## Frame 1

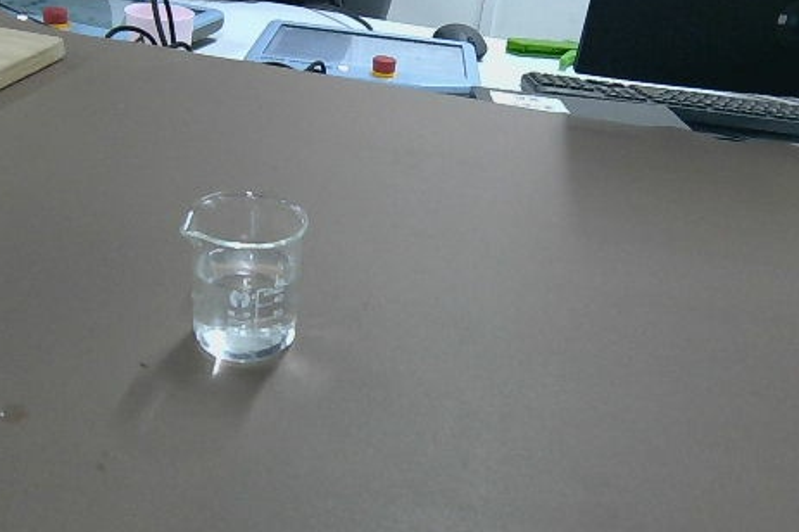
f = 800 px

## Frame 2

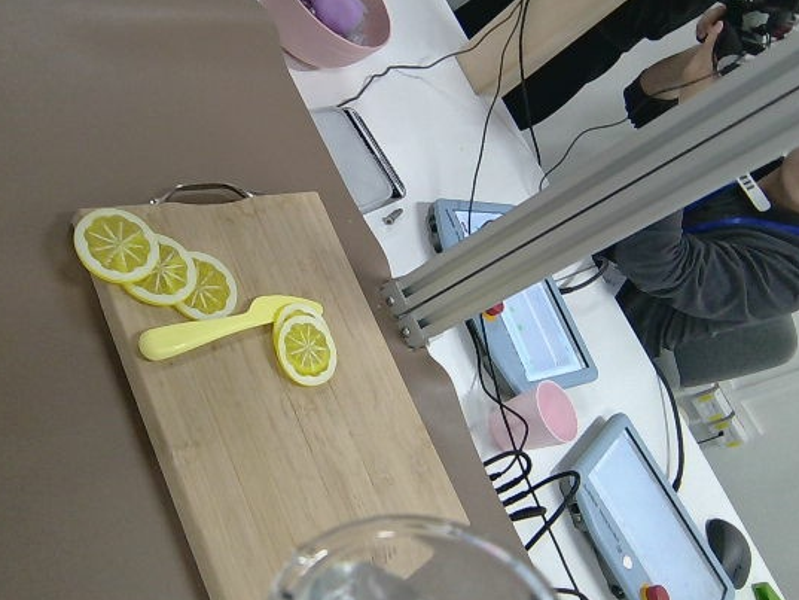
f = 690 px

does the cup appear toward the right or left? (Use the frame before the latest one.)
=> left
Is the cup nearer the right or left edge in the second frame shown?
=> right
